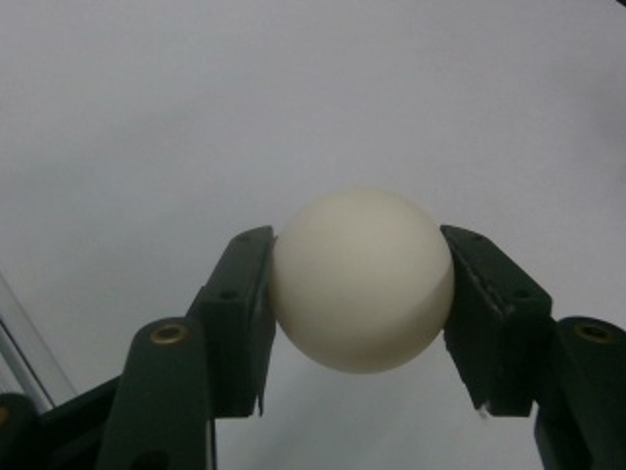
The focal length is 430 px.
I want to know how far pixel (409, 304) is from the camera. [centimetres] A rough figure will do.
7
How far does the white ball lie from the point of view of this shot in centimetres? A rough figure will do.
7
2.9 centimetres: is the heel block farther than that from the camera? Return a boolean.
Not in this picture.
